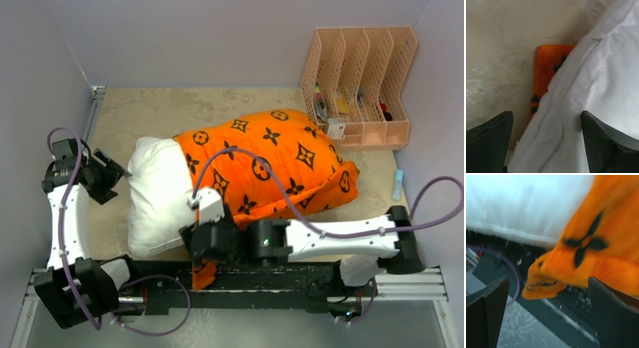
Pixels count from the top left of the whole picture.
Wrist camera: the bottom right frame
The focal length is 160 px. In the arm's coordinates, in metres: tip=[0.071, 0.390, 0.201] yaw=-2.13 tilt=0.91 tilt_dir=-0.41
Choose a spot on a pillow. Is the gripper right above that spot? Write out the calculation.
Pillow: pixel (513, 204)
Spot straight below the gripper: (566, 270)
Error right in the picture ≈ -0.040 m
Error up in the picture ≈ 0.079 m
Picture right, in the arm's axes = (cos(yaw), sin(yaw)) = (cos(-2.13), sin(-2.13)) = (-0.531, -0.848)
Picture up, in the arm's axes = (-sin(yaw), cos(yaw)) = (0.848, -0.531)
Move = error right * picture right + error up * picture up = -0.040 * (-0.531, -0.848) + 0.079 * (0.848, -0.531) = (0.088, -0.008) m
Goal = tip + move = (0.071, 0.390) + (0.088, -0.008) = (0.159, 0.382) m
Distance to move = sqrt(0.088^2 + (-0.008)^2) = 0.088 m
Lined up (within 0.02 m)? 0.088 >= 0.02, so no
